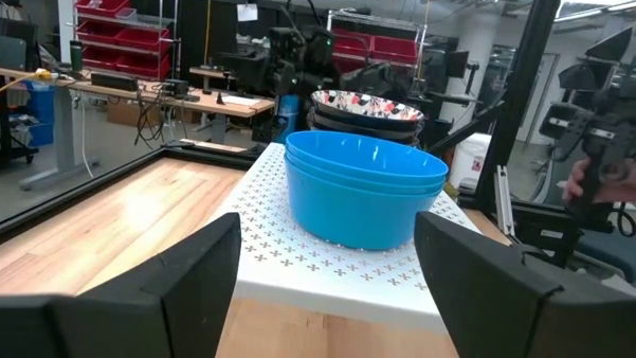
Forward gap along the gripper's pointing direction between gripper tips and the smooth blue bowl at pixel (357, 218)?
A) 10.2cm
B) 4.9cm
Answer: A) 10.2cm
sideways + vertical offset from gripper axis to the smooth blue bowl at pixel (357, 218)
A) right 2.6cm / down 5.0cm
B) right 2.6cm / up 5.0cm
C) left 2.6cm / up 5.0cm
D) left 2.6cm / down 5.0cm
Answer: A) right 2.6cm / down 5.0cm
